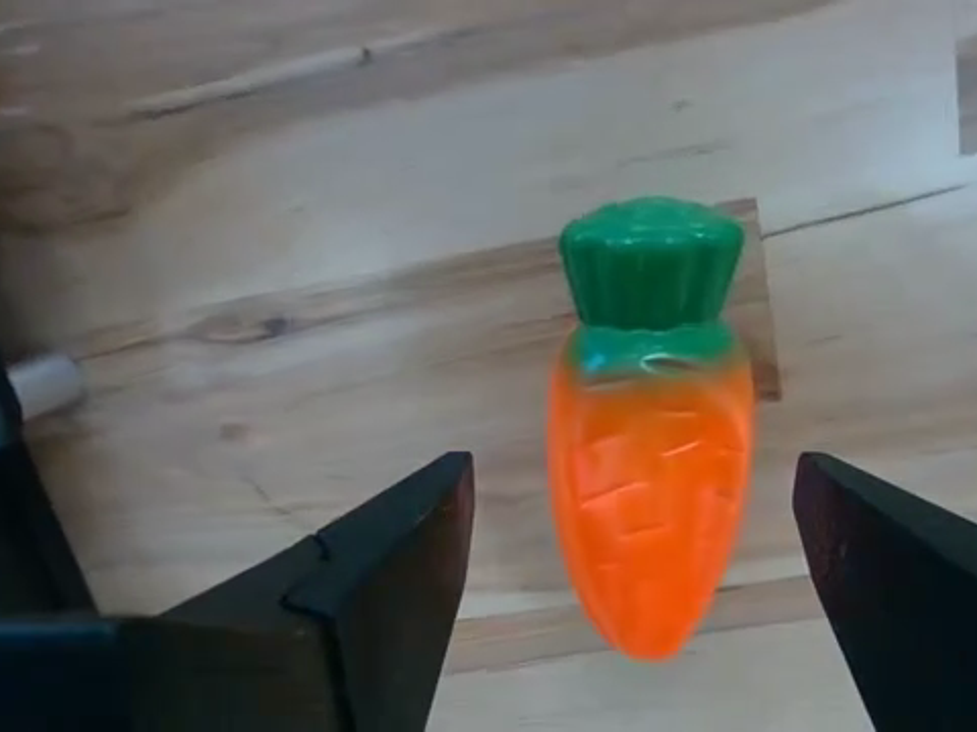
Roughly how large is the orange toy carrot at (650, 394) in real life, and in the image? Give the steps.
Actual size ≈ 9.8 cm
Edges: (650, 198), (650, 657)
Size in the image = 657 - 198 = 459 px
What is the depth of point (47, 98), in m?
0.143
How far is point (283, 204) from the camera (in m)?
0.147
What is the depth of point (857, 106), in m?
0.134
